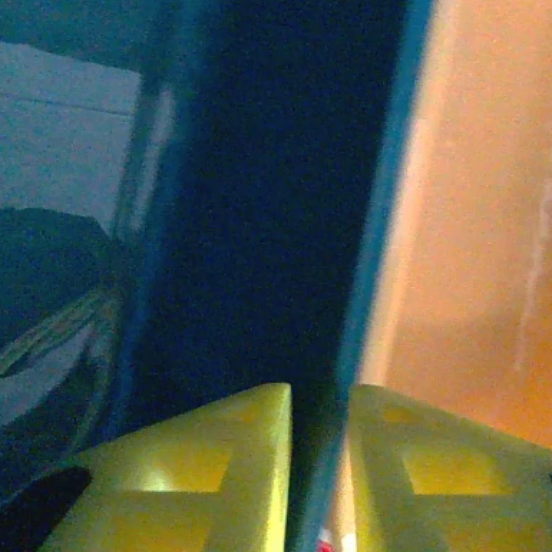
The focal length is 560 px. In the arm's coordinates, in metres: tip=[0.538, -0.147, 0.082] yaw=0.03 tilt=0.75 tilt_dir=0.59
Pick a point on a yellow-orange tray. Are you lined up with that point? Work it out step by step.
Yellow-orange tray: pixel (542, 151)
Where the gripper would land if lowered vertically: (320, 412)
Error right in the image ≈ 0.159 m
Error up in the image ≈ 0.042 m
Image right, in the arm's axes = (cos(yaw), sin(yaw)) = (cos(0.03), sin(0.03)) = (1.000, 0.030)
Image up, in the arm's axes = (-sin(yaw), cos(yaw)) = (-0.030, 1.000)
Move = error right × image right + error up × image up = 0.159 × (1.000, 0.030) + 0.042 × (-0.030, 1.000) = (0.158, 0.047) m
New position = tip + move = (0.538, -0.147) + (0.158, 0.047) = (0.696, -0.100) m
Distance to move = √(0.158² + 0.047²) = 0.165 m
Lined up (within 0.02 m)? 0.165 ≥ 0.02, so no
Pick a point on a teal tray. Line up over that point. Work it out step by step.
Teal tray: pixel (271, 151)
Where the gripper would land if lowered vertically: (320, 412)
Error right in the image ≈ 0.007 m, after correcting for the viewing angle (in raw pixels, the point is left of the landing spot)
Error up in the image ≈ 0.044 m
Image right, in the arm's axes = (cos(yaw), sin(yaw)) = (cos(0.03), sin(0.03)) = (1.000, 0.030)
Image up, in the arm's axes = (-sin(yaw), cos(yaw)) = (-0.030, 1.000)
Move = error right × image right + error up × image up = 0.007 × (1.000, 0.030) + 0.044 × (-0.030, 1.000) = (0.006, 0.044) m
New position = tip + move = (0.538, -0.147) + (0.006, 0.044) = (0.544, -0.103) m
Distance to move = √(0.006² + 0.044²) = 0.044 m
Lined up to begin with (within 0.02 m)? 0.044 ≥ 0.02, so no
